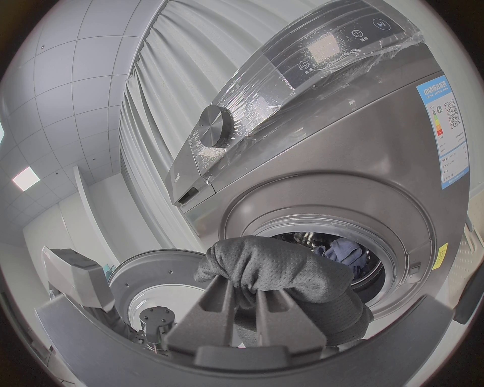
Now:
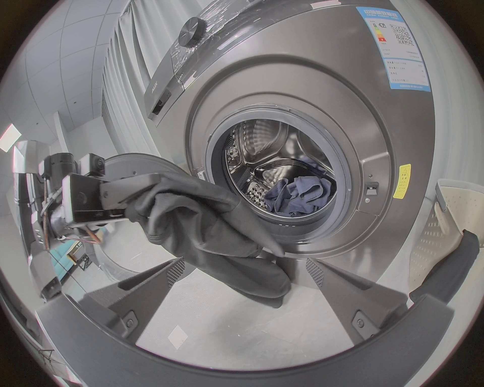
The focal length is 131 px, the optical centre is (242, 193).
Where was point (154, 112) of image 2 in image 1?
[181, 201]
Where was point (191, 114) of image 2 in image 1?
[225, 215]
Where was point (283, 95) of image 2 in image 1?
[333, 208]
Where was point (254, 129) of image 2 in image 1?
hidden
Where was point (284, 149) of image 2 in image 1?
hidden
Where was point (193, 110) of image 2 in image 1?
[227, 212]
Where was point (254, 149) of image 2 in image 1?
hidden
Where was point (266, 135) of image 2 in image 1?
hidden
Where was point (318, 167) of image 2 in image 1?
hidden
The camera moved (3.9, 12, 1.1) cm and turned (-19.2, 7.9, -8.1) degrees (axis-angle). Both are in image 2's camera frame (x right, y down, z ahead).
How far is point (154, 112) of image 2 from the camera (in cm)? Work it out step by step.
Same point in image 1: (181, 201)
Lens distortion: too large to triangulate
Estimated depth ≈ 29.5 cm
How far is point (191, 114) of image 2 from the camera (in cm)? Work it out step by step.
Same point in image 1: (225, 215)
Lens distortion: too large to triangulate
Estimated depth ≈ 24.8 cm
